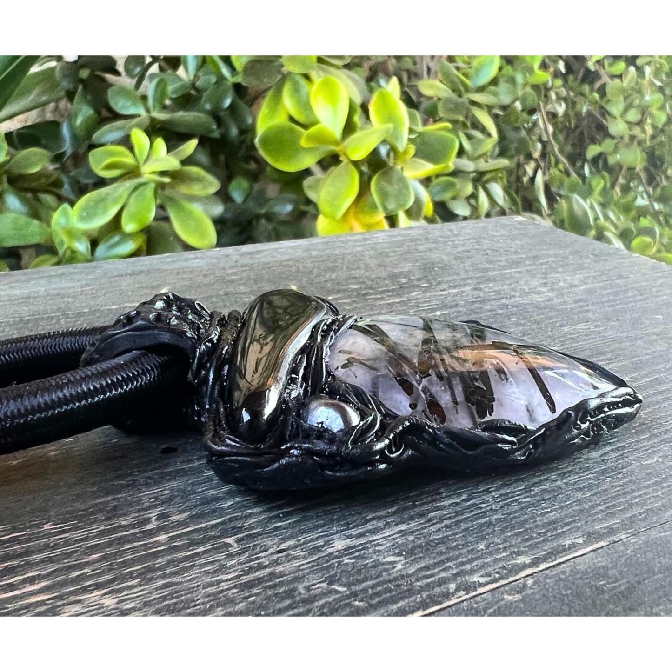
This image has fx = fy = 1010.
Q1. Work out how far pixel 337,362 is from the camera's viewpoint. In millimeters, please. No need to be exact. Format: JSON
A1. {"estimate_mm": 309}

Q2. I need to know which of the thick green leaf at 288,148 and the plant stem at 553,141 is farther from the camera. Format: JSON
A2. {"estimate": "plant stem"}

Q3. What's the camera depth reading for pixel 294,435? In millimeters, please. No need to be exact. Format: JSON
A3. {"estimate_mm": 298}

Q4. how far away is pixel 101,465 from the camera in this shot
In millimeters, please. No need to be exact. Format: JSON
A4. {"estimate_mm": 318}

Q5. How far away does pixel 398,423 sit from the point where this was shot? In millimeters, please. No need to be exact. Format: JSON
A5. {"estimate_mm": 299}

Q6. What's the length of the vector from the plant stem at 553,141 to the thick green leaf at 288,148? In millimeters, please. No need to be exact. Format: JSON
A6. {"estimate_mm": 230}

